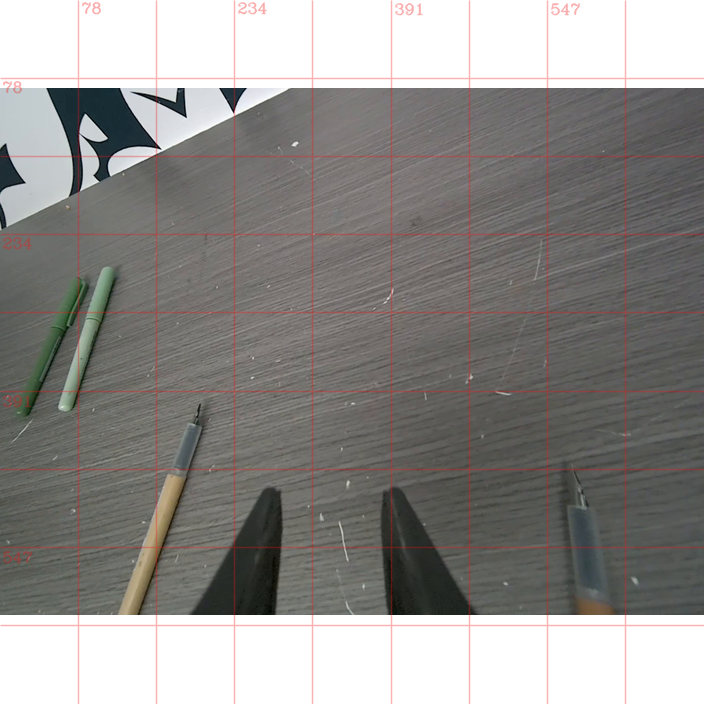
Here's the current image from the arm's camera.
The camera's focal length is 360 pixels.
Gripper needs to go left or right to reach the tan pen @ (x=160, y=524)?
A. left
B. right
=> A
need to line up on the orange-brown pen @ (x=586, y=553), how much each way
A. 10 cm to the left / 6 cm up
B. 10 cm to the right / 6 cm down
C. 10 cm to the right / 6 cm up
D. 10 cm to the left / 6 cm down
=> B
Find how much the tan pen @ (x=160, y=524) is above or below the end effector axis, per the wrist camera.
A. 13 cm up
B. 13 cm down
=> B
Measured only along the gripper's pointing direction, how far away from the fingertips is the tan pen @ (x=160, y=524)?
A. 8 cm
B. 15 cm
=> A
